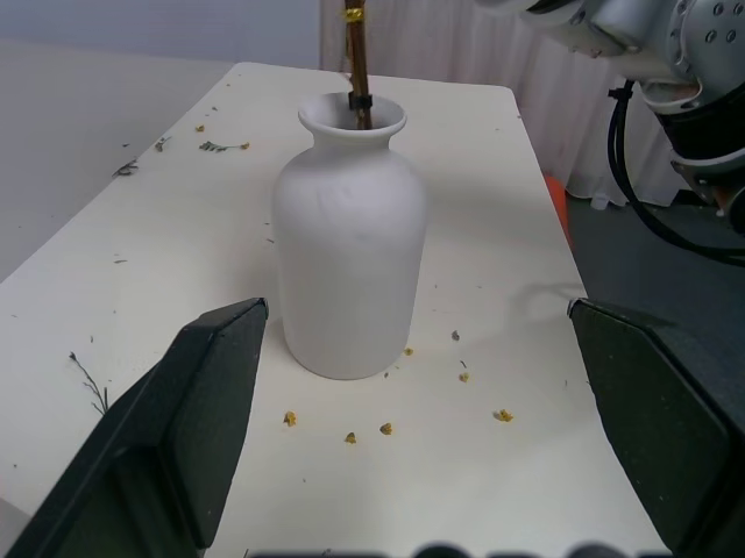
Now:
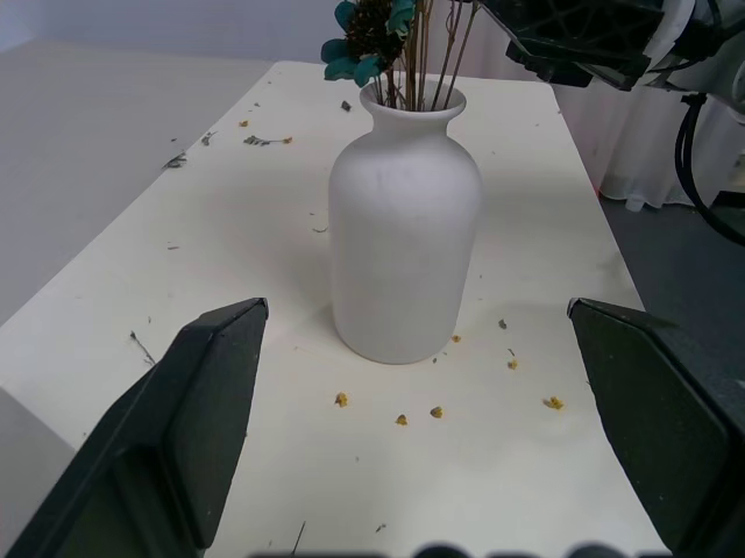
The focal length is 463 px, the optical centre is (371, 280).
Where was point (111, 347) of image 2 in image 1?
[49, 369]
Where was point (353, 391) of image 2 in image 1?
[302, 409]
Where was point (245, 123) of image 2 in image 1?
[201, 128]
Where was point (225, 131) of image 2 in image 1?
[180, 137]
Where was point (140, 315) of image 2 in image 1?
[80, 335]
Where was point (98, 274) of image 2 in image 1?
[38, 291]
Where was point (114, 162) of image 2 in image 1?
[61, 169]
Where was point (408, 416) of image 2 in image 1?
[357, 434]
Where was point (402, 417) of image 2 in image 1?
[351, 436]
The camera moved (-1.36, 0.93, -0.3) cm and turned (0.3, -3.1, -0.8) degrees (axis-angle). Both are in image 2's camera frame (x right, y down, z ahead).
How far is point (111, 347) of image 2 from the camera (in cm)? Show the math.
In image 1: (49, 369)
Lens distortion: small
Corrected for the turn = (49, 369) rotated by (-0.3, 3.1, 0.8) degrees = (83, 364)
Parallax in x = 83 − 111 = -28 px
Pixels from centre = 83 − 371 = -288 px
Depth = (focal length × move right − pixels from centre × move ahead) ÷ parallax = (463 × (-1.36) − (-288) × (-0.3)) ÷ (-28) = (-629.68 − 86.4) ÷ (-28) = -716.08 ÷ (-28) = 25.6 cm
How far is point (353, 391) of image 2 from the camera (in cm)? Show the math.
In image 1: (302, 409)
Lens distortion: small
Corrected for the turn = (302, 409) rotated by (-0.3, 3.1, 0.8) degrees = (326, 410)
Parallax in x = 326 − 353 = -27 px
Pixels from centre = 326 − 371 = -45 px
Depth = (focal length × move right − pixels from centre × move ahead) ÷ parallax = (463 × (-1.36) − (-45) × (-0.3)) ÷ (-27) = (-629.68 − 13.5) ÷ (-27) = -643.18 ÷ (-27) = 23.8 cm
